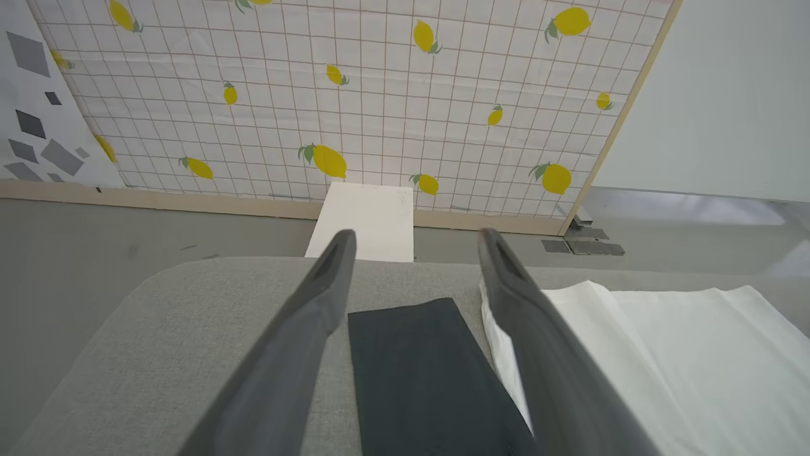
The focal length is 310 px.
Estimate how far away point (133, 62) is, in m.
0.607
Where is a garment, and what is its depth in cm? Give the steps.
Position in the image: (437, 409)
Opposite edges: (356, 391), (495, 375)
Size in the image = sqrt((495 - 356)^2 + (391 - 375)^2) = 140 px
Actual size: about 10.8 cm
Distance = focal length * actual size / size in the image = 310 * 10.8 / 140 = 23.9 cm
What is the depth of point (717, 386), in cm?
24.5
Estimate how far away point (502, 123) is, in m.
0.687
